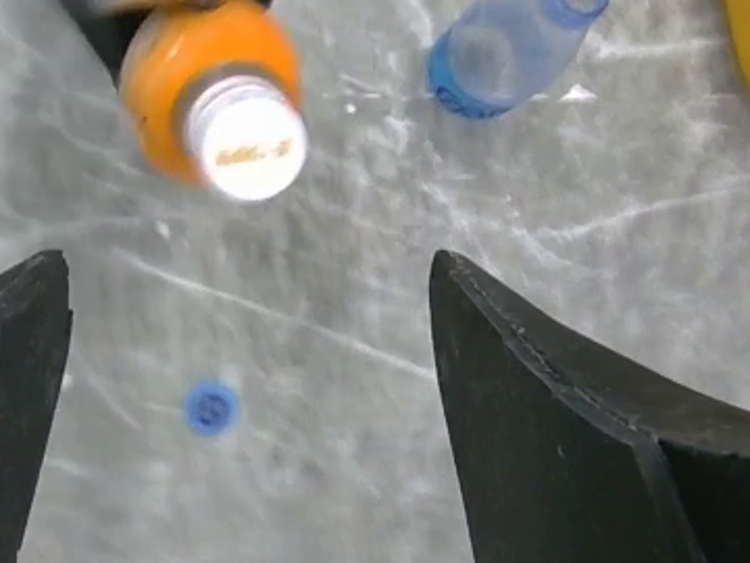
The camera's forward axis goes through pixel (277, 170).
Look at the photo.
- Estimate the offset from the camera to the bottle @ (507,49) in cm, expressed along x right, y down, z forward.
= (12.2, -6.4, 43.3)
